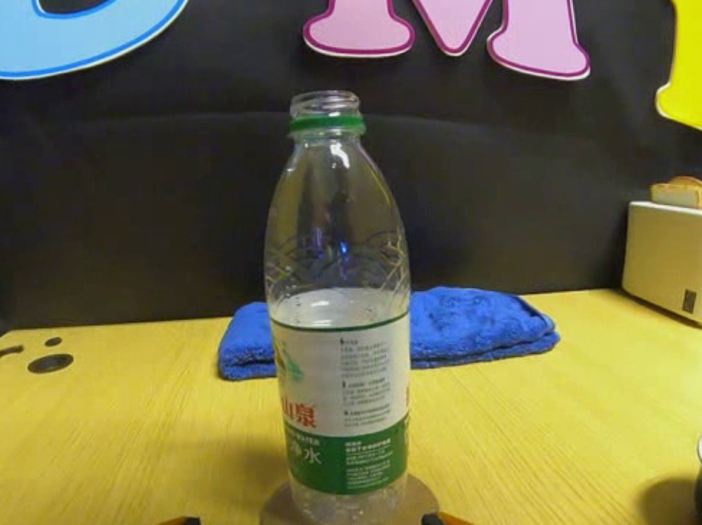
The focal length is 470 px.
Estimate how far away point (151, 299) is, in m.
0.28
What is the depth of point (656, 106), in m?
0.24
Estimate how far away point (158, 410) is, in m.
0.18
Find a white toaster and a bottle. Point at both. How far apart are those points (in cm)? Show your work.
White toaster: pixel (692, 247), depth: about 22.4 cm
Bottle: pixel (335, 258), depth: about 8.6 cm
Offset in the image plane: about 23.7 cm
Depth offset = 22.4 - 8.6 = 13.8 cm
Straight-line distance = sqrt(offset in the image plane^2 + depth offset^2) = sqrt(23.7^2 + 13.8^2) = 27.4 cm
